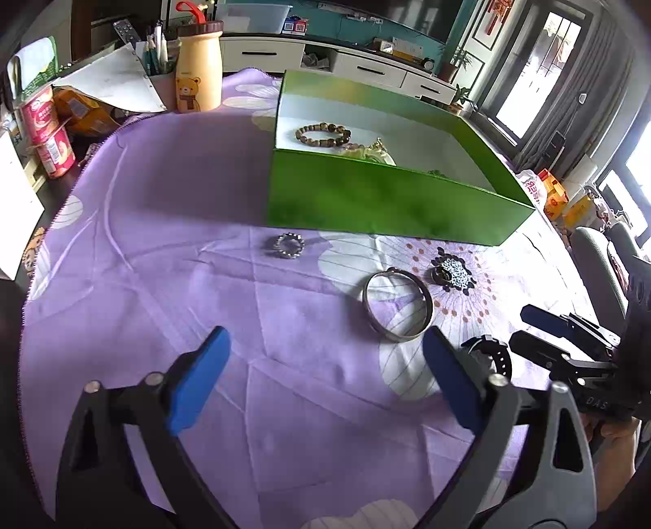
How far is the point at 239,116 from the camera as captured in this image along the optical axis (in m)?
0.29

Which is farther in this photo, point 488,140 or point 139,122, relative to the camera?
point 488,140

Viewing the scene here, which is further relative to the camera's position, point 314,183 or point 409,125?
point 409,125

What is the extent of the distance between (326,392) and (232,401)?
0.186ft

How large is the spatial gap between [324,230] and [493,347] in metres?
0.18

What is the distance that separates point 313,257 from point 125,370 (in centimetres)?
15.9

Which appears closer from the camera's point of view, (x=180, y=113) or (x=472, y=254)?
(x=472, y=254)

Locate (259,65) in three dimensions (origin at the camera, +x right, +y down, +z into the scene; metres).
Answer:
(-0.451, -1.318, 1.297)

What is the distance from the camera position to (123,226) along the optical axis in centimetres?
15.9

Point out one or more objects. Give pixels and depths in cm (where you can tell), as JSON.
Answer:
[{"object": "small silver ring", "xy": [287, 245]}, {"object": "yellow bear bottle", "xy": [198, 69], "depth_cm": 22.7}, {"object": "black watch", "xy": [488, 358], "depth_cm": 17.2}, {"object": "gold ring", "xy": [442, 274]}, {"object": "green box", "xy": [391, 204], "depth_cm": 18.4}, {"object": "bead bracelet", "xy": [324, 133]}]

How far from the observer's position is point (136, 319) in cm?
12.7

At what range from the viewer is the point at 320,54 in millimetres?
1396

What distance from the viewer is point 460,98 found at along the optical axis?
1.92 m

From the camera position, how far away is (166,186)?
0.633 ft

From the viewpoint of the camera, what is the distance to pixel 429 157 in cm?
33.2

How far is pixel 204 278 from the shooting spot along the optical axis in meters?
0.16

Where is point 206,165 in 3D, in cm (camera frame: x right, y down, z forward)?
(-12.0, -9.4, 22.0)

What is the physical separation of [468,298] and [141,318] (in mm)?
266
